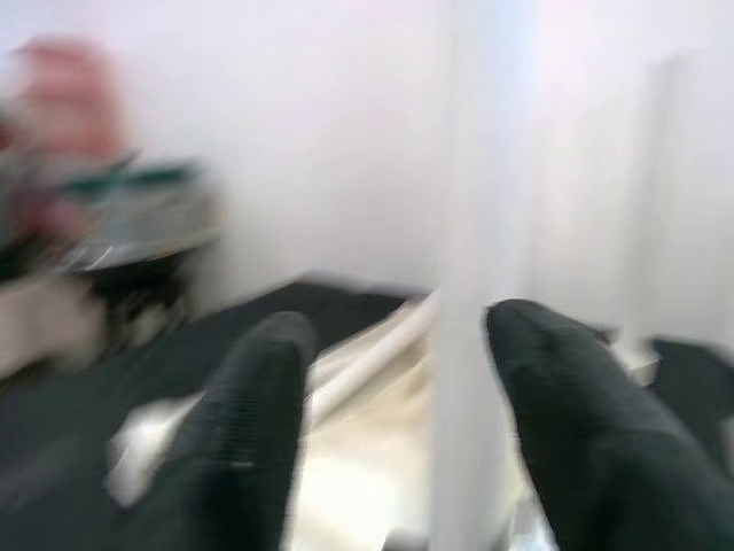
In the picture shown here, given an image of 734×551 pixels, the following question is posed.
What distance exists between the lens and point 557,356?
0.073 meters

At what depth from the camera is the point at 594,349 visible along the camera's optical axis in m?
0.073

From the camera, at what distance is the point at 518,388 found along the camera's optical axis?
77 millimetres

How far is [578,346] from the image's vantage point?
7.4 cm

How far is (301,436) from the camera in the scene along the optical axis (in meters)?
0.088

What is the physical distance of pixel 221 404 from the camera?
0.224 feet

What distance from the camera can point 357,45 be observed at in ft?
2.948

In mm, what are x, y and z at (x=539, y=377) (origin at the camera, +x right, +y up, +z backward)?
(26, -16, -72)

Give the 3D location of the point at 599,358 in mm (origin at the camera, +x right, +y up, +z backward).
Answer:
(35, -13, -71)

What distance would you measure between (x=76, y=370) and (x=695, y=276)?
1.009m

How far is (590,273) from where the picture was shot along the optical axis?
2.740 ft

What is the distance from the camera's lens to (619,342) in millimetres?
647

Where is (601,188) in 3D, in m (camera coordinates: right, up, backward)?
(0.391, 0.149, -0.797)
